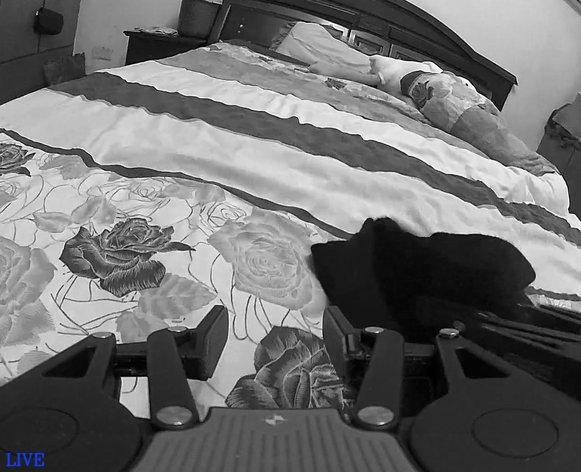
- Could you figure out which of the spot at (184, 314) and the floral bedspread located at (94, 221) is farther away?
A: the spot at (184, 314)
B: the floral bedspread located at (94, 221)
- B
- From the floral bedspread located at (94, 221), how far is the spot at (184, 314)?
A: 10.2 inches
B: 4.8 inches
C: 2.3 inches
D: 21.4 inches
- B
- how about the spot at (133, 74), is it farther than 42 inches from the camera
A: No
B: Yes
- A
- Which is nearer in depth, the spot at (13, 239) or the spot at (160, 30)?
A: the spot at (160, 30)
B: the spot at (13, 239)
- B
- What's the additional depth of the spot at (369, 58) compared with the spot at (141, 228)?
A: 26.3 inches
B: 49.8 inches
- B
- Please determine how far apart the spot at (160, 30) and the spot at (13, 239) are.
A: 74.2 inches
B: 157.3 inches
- A
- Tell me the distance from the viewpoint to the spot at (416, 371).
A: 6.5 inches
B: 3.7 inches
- B
